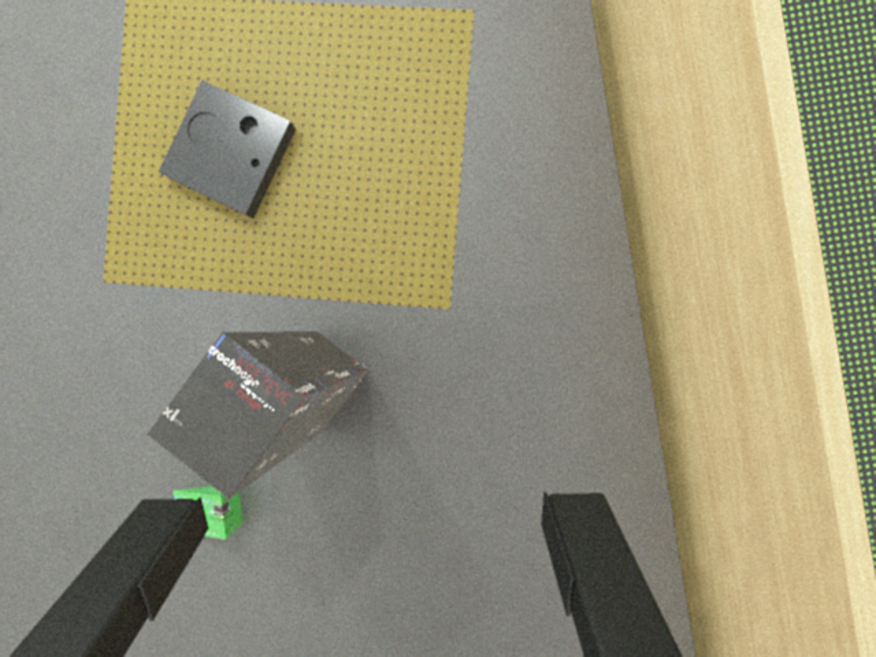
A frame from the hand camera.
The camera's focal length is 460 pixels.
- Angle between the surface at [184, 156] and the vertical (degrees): 90 degrees
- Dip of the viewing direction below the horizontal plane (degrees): 87 degrees
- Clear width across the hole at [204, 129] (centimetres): 4 centimeters
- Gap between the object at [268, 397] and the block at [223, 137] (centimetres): 16 centimeters
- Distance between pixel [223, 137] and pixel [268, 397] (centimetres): 38 centimeters
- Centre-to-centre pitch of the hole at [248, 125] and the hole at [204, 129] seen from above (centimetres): 6 centimeters
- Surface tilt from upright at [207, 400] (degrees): 90 degrees
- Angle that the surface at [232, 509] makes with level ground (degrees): 90 degrees
